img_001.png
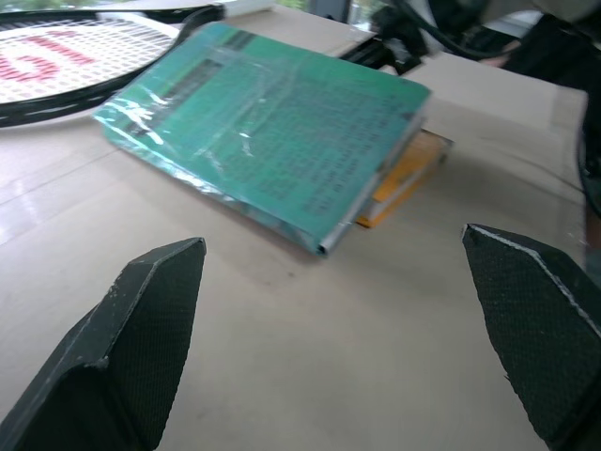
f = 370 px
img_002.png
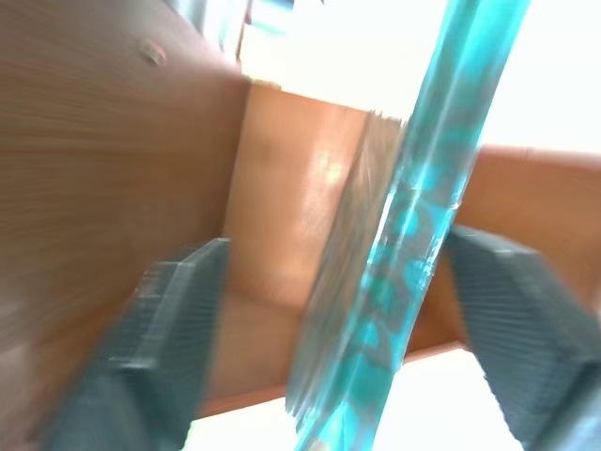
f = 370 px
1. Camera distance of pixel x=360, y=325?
9.1 cm
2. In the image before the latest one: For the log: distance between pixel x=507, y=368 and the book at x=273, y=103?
23.4 cm
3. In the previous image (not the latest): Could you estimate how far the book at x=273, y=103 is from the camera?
27.0 cm
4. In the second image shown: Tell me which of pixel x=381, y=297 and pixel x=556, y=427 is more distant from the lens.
pixel x=381, y=297
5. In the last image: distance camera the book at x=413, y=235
8.5 cm
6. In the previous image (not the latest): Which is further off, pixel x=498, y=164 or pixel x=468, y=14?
pixel x=498, y=164
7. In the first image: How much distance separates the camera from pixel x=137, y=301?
6.5 cm
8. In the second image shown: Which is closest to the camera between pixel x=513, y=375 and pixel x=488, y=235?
pixel x=513, y=375
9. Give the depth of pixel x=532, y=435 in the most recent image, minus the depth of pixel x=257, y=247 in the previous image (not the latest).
-15.1 cm
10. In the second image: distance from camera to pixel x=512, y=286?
7.4 cm
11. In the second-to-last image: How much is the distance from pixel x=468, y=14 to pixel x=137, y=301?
31.2 cm
